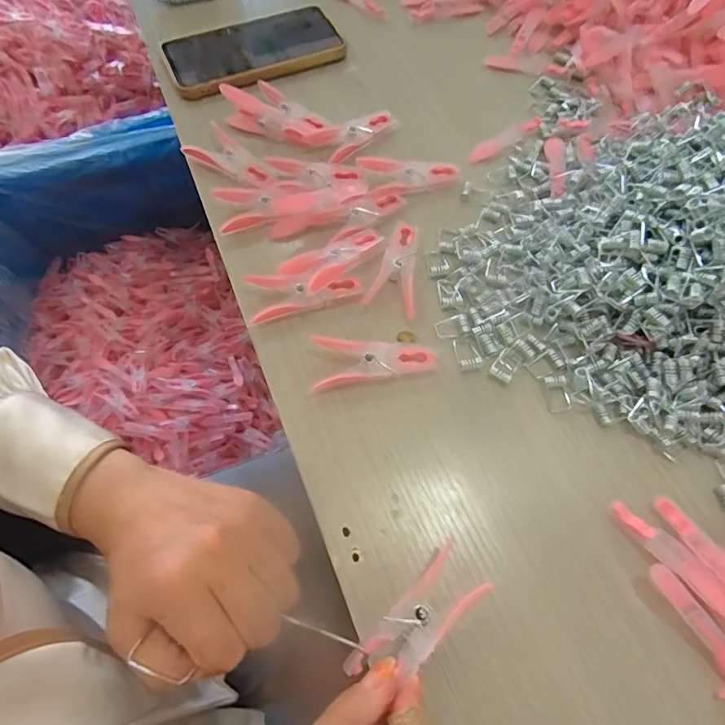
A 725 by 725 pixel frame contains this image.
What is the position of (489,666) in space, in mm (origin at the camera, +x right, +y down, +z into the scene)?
(64, 154, 252)

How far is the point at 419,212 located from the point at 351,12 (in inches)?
10.39

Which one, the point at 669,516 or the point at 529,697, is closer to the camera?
the point at 529,697

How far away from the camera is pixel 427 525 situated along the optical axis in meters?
0.28

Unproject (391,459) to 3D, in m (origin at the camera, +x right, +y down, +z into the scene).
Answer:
(0.017, 0.058, 0.299)

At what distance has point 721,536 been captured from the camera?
0.28 meters

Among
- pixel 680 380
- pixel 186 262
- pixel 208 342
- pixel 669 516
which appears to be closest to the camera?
pixel 669 516

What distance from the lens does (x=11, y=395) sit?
30.9cm

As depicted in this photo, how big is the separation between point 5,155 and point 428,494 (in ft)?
3.08

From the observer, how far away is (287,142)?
1.349 feet

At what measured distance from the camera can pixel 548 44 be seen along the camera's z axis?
47.4 centimetres

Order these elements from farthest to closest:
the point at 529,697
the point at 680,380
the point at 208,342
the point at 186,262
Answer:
the point at 186,262 → the point at 208,342 → the point at 680,380 → the point at 529,697

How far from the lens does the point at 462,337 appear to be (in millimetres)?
329

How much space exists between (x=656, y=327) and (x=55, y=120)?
3.370 ft

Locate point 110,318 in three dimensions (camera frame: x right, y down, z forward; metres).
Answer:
(-0.442, -0.076, 0.876)

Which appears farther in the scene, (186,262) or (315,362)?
(186,262)

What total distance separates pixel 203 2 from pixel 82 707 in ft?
1.88

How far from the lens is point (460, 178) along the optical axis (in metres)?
0.39

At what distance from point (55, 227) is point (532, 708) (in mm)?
1013

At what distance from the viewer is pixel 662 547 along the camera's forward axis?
0.27m

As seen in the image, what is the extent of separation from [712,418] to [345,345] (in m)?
0.22

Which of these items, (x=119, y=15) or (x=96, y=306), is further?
(x=119, y=15)

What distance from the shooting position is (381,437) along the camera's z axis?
30.4 centimetres
